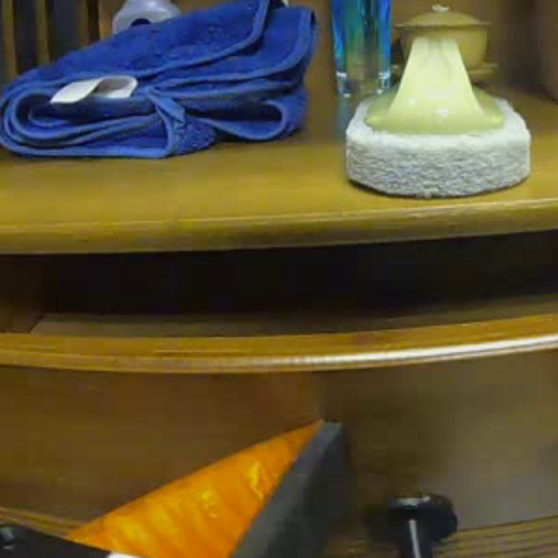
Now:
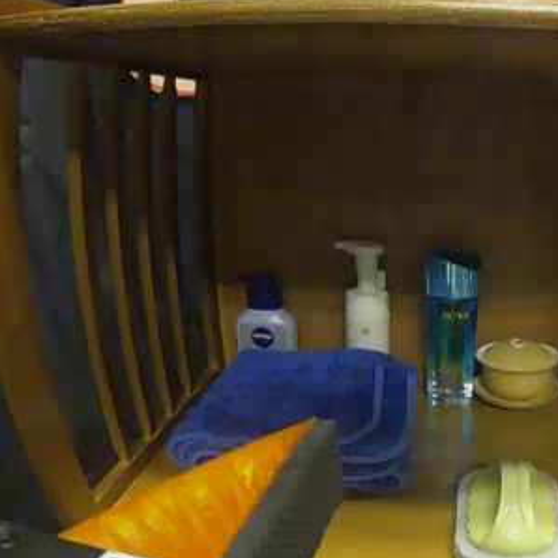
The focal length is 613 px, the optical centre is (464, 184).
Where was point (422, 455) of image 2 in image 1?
[320, 111]
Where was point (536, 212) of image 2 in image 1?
out of view
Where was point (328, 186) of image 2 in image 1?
out of view
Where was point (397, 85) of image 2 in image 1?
out of view
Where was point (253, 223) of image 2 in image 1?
out of view
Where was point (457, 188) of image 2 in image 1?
out of view
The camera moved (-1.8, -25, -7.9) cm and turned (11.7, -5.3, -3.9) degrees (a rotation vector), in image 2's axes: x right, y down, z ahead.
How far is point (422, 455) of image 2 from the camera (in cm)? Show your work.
Same point in image 1: (320, 111)
Lens distortion: too large to triangulate
Estimated depth ≈ 49.6 cm
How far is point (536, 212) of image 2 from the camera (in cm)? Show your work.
Same point in image 1: out of view, so can't triangulate
Estimated depth ≈ 64.4 cm
